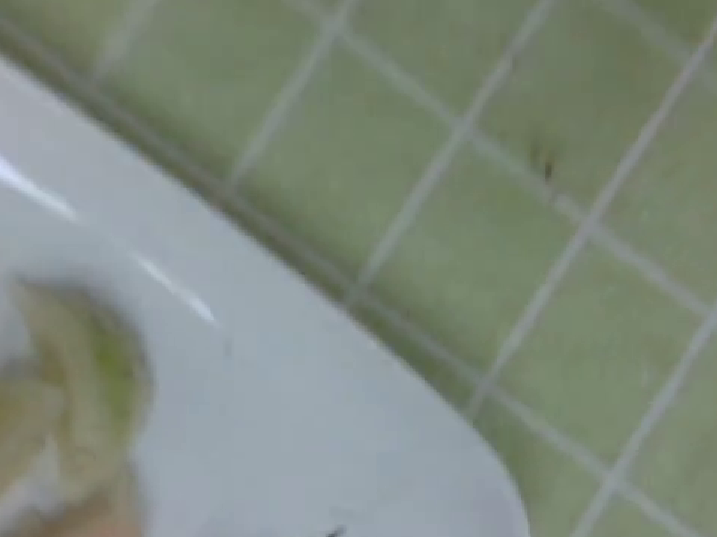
**How far are the spot at (x=234, y=359) and the spot at (x=114, y=418) from each other, in inches? Just the number.**
1.3

**Measure the spot at (x=415, y=304) to the spot at (x=502, y=356), straight line. [inches] Just the number.**
1.1

**Give the 3D distance separating the spot at (x=361, y=513) and the spot at (x=503, y=111). [inches] Just the number.**
4.4

